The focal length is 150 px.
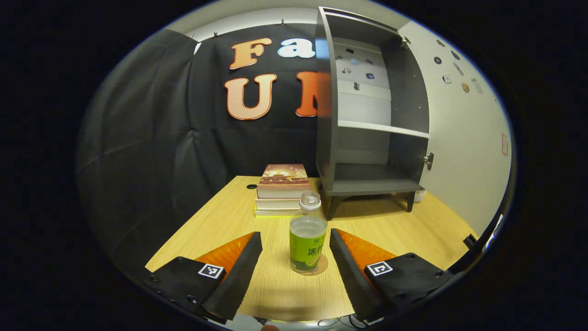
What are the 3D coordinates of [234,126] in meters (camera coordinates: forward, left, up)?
(0.831, 0.362, 0.287)

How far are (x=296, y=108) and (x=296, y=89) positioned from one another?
12.7cm

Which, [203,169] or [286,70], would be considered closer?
[286,70]

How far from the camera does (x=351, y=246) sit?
0.104 metres

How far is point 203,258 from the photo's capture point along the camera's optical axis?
0.078 m

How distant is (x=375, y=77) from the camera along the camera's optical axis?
0.517m

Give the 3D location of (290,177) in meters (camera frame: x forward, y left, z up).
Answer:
(0.529, 0.010, -0.043)

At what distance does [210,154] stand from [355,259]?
40.79 inches

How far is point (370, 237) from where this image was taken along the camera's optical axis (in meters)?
0.351

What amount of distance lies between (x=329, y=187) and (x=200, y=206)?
2.904 ft

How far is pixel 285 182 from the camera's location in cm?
48.8

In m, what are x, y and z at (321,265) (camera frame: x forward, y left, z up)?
(0.274, -0.067, -0.266)

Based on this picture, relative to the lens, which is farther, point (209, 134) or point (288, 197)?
point (209, 134)

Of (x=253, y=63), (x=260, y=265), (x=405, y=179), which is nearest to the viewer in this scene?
(x=260, y=265)

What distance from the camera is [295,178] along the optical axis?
0.524m

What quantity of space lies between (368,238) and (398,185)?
0.700 feet

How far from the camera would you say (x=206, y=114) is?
804 mm

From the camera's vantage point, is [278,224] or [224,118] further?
[224,118]

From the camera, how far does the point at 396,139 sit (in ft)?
1.767

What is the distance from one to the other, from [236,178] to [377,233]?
0.793m

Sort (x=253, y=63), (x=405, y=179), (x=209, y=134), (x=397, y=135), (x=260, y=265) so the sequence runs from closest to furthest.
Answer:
(x=260, y=265) → (x=405, y=179) → (x=397, y=135) → (x=253, y=63) → (x=209, y=134)

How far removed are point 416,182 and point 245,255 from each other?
586mm

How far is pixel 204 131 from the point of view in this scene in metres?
0.830
